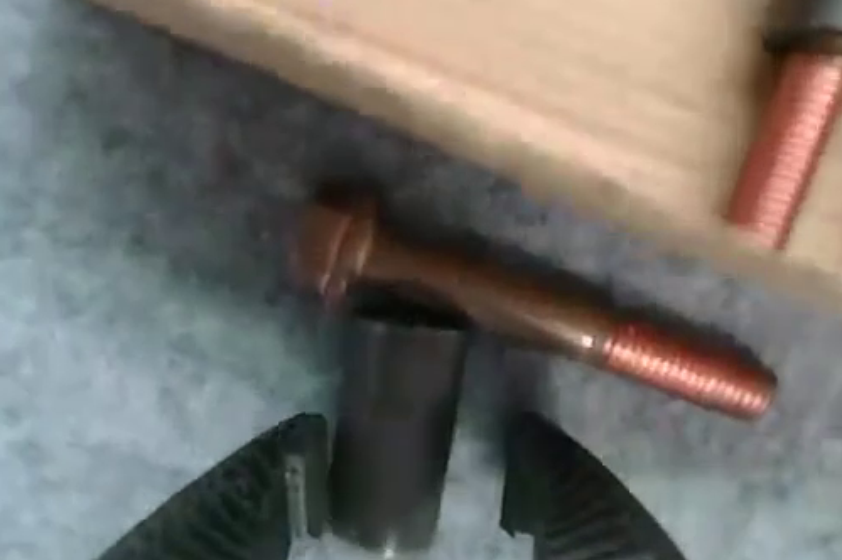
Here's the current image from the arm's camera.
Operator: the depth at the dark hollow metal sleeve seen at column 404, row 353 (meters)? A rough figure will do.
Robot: about 0.11 meters
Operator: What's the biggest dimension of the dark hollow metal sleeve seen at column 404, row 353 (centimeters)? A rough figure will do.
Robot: about 4 centimeters
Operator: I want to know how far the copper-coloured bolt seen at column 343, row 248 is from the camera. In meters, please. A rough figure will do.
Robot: about 0.11 meters
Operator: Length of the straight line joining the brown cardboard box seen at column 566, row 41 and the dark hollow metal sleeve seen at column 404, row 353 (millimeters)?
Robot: about 54 millimeters
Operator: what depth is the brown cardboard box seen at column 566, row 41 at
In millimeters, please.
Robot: about 118 millimeters
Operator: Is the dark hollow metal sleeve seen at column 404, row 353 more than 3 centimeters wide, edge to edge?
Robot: no
